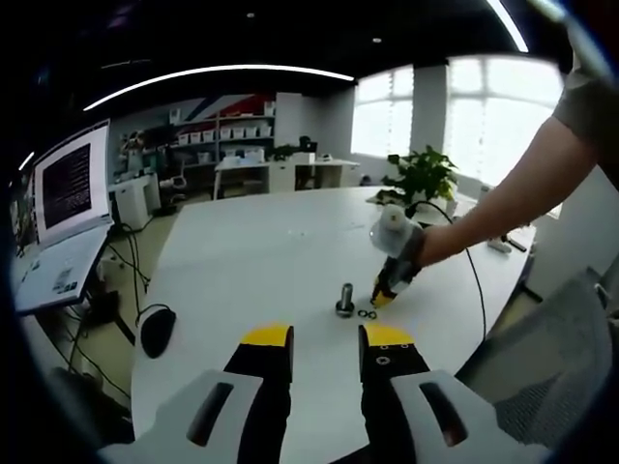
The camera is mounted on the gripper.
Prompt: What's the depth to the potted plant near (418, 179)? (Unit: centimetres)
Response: Roughly 90.0 cm

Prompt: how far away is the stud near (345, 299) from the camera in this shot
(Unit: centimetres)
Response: Roughly 35.3 cm

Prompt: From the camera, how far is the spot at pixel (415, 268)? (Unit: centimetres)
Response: Roughly 32.2 cm

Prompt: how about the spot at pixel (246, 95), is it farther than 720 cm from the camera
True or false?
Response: False

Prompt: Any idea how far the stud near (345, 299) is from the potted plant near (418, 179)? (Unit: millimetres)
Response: Roughly 799 mm

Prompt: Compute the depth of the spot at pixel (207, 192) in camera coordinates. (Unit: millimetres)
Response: Roughly 4119 mm

